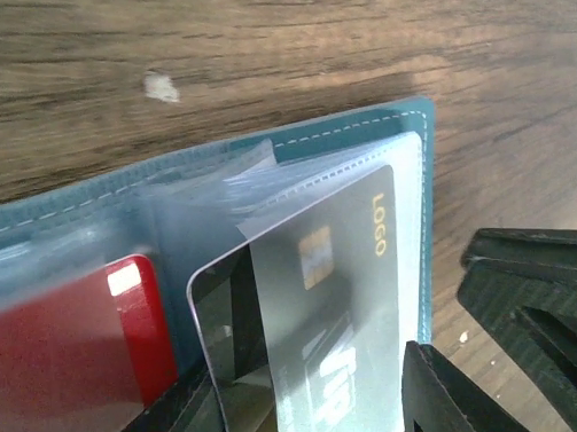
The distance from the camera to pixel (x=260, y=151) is 4 inches.
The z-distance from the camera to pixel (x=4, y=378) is 3 inches.
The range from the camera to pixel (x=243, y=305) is 3 inches.
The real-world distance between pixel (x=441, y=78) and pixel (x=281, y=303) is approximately 3 inches.
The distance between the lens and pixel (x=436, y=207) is 5 inches.
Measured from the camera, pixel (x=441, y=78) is 5 inches away.
